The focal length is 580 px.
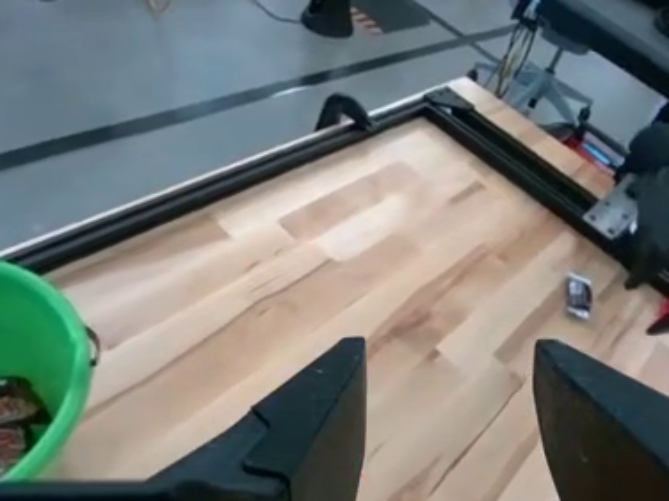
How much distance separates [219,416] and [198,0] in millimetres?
2668

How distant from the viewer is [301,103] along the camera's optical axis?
7.786ft

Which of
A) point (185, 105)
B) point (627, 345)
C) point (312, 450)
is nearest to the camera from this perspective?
point (312, 450)

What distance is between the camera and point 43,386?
39.1 centimetres

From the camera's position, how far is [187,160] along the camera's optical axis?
6.452 ft

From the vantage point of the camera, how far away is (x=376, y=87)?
2601 millimetres

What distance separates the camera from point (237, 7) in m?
2.812

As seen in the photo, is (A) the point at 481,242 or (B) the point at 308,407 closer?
(B) the point at 308,407

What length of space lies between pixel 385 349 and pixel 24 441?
0.969ft

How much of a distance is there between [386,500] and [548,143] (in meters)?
0.661

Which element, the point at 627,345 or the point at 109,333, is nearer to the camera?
the point at 109,333

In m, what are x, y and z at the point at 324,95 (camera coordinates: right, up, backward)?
(-0.034, 0.654, -2.459)

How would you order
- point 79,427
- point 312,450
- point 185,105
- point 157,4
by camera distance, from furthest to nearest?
point 157,4 > point 185,105 > point 79,427 > point 312,450

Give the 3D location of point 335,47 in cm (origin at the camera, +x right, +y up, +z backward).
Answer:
(1.1, 96.9, -277.6)

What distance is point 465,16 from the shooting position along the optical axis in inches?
135.96

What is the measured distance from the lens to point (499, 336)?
592 millimetres

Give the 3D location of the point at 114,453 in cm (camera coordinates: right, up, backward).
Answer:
(-15.7, -14.8, -43.2)

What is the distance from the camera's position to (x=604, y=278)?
2.293 feet

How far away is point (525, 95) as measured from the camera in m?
2.682

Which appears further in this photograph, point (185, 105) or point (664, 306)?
point (185, 105)

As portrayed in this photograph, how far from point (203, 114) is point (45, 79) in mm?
525

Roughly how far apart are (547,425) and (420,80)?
2.826 metres

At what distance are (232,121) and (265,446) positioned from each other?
7.200ft
